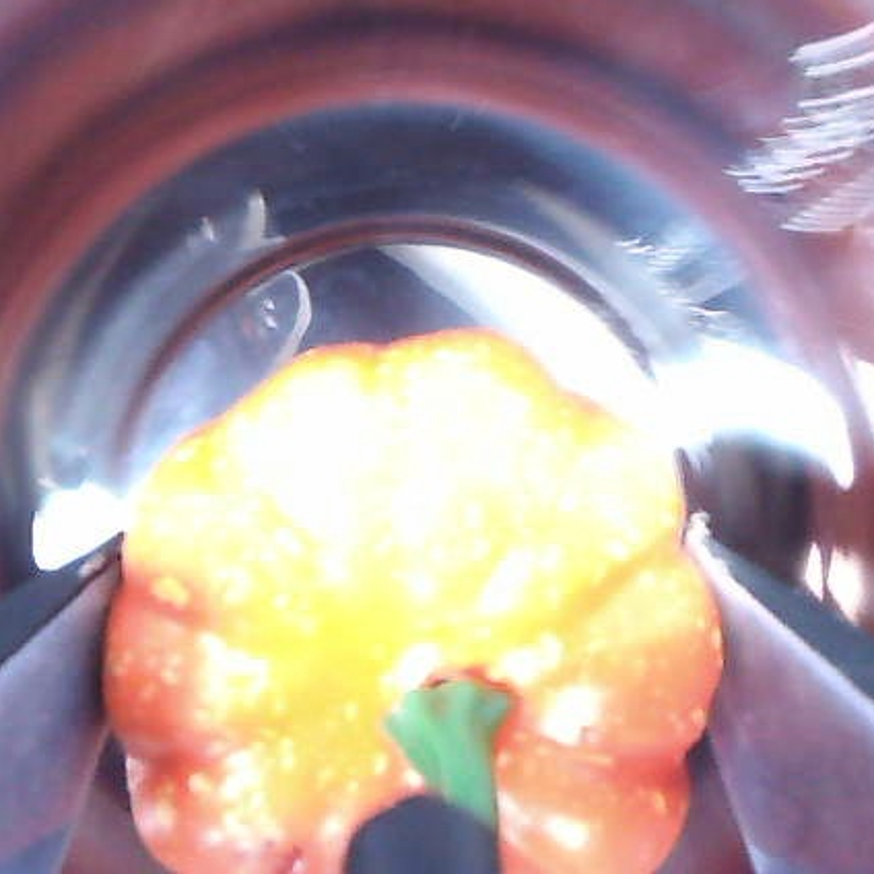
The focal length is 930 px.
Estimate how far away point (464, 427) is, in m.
0.102
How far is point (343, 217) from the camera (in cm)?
18.2
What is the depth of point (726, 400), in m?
0.189
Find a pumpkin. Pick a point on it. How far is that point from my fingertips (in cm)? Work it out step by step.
Where the fingertips would meet: pixel (407, 556), depth ≈ 13.4 cm
Pumpkin: pixel (413, 586), depth ≈ 9.6 cm
Ahead = object depth − fingertip depth = 9.6 − 13.4 = -3.8 cm
Right of the fingertips ≈ 0.1 cm
Down from the fingertips ≈ -0.4 cm
Total distance = √(ahead² + right² + down²) = √((-3.8)² + 0.1² + (-0.4)²) = 3.8 cm
